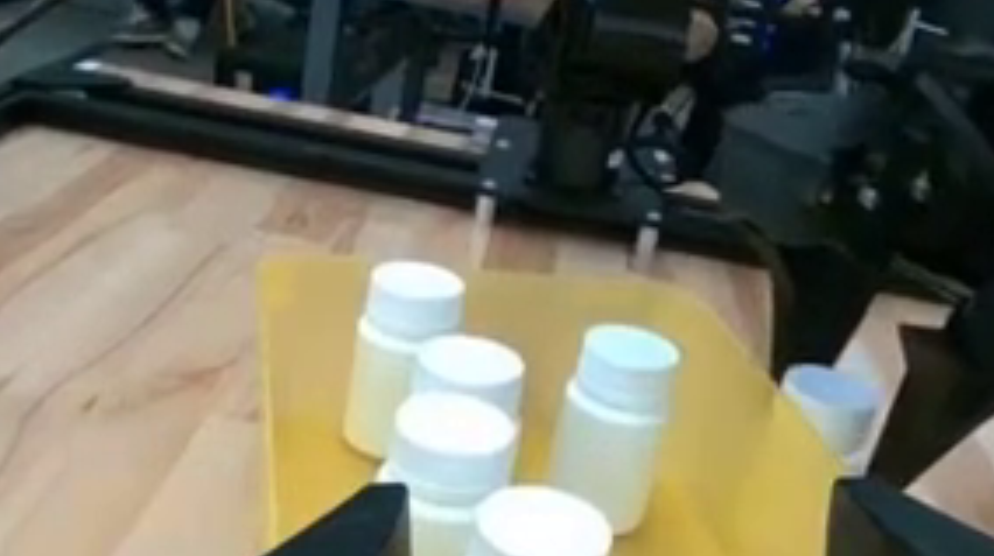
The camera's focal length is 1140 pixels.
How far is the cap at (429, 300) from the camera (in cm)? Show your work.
Physical size ≈ 3.5 cm
Endpoints: (369, 300), (463, 300)
Size in pixels = 463 − 369 = 94 px
Distance from the camera = focal length × physical size ÷ size in pixels = 1140 × 3.5 ÷ 94 = 42.4 cm
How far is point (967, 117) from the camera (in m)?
0.344
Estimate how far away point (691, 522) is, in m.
0.445
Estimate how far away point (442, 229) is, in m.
0.702
